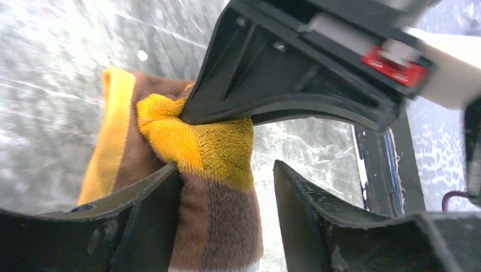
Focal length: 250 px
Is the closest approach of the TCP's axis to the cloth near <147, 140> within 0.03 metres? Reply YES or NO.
NO
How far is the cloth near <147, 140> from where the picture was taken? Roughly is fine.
approximately 0.15 metres
